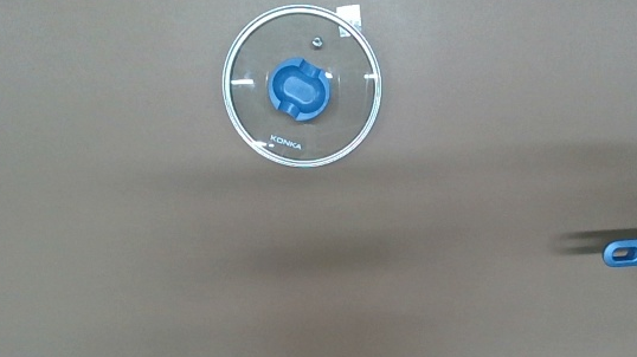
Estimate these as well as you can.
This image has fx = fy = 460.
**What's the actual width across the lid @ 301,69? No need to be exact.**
about 17 centimeters

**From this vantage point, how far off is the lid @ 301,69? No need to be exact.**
about 45 centimeters

